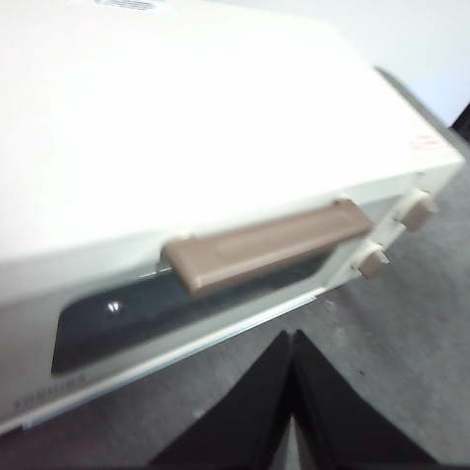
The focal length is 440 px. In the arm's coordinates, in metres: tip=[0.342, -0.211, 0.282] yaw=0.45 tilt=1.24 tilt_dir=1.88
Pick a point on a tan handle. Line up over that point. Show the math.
Tan handle: pixel (222, 259)
Going straight down, the gripper lands at: (241, 423)
Error right in the picture ≈ -0.015 m
Error up in the picture ≈ 0.079 m
Picture right, in the arm's axes = (cos(yaw), sin(yaw)) = (cos(0.45), sin(0.45)) = (0.900, 0.435)
Picture up, in the arm's axes = (-sin(yaw), cos(yaw)) = (-0.435, 0.900)
Move = error right × picture right + error up × picture up = -0.015 × (0.900, 0.435) + 0.079 × (-0.435, 0.900) = (-0.048, 0.065) m
Goal = tip + move = (0.342, -0.211) + (-0.048, 0.065) = (0.294, -0.146) m
Distance to move = √((-0.048)² + 0.065²) = 0.081 m
Lined up to begin with (within 0.02 m)? 0.081 ≥ 0.02, so no
